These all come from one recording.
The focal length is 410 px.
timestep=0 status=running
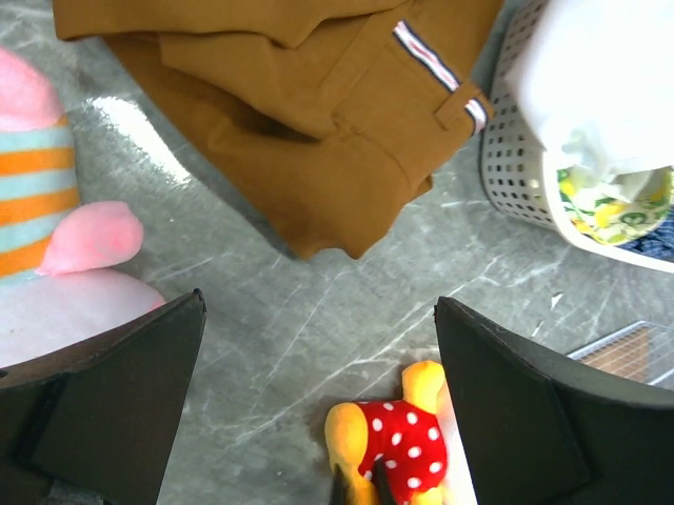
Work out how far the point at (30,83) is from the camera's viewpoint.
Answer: 6.3 inches
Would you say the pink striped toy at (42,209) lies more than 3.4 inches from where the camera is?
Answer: yes
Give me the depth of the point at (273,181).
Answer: 8.4 inches
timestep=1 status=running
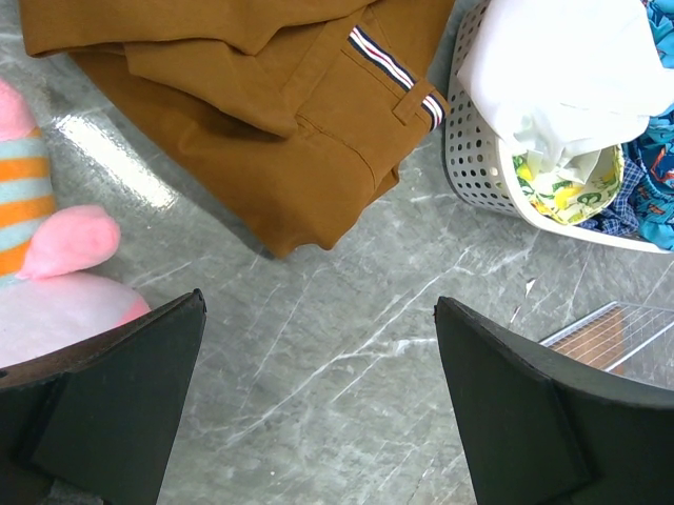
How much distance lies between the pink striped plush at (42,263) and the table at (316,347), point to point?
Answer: 7.9 inches
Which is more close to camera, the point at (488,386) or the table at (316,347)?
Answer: the point at (488,386)
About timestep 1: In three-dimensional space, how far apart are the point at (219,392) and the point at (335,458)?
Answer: 4.8 inches
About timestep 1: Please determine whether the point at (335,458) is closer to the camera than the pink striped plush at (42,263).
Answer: no
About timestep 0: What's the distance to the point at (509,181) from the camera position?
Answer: 13.0 inches
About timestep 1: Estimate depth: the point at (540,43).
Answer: 10.9 inches
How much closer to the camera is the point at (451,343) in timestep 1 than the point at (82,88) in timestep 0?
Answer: 3.6 inches
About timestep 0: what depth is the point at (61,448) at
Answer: 2.9 inches
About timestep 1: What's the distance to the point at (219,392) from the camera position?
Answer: 11.4 inches
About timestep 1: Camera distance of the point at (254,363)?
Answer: 11.9 inches
